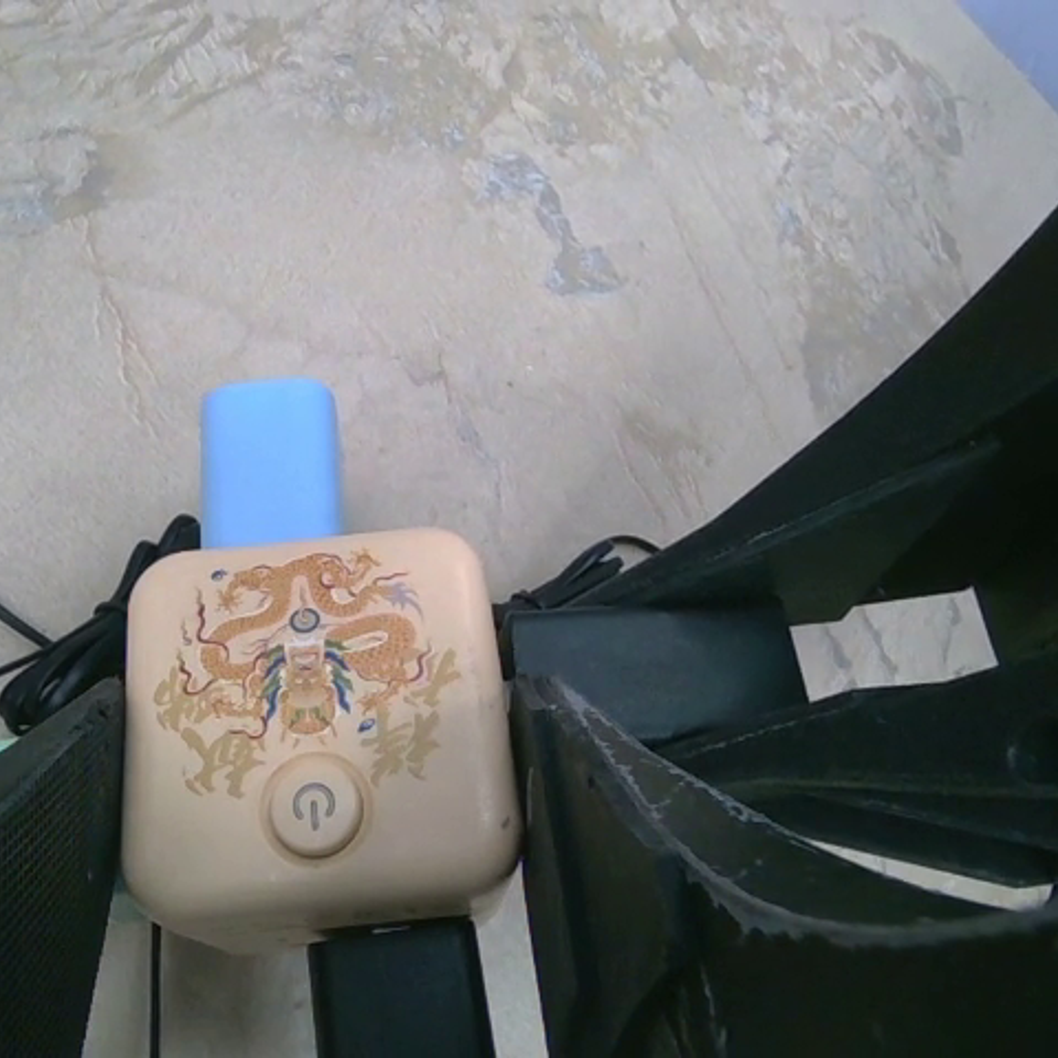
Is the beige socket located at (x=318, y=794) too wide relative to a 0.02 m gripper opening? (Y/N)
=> Y
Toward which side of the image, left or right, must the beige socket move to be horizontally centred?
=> right
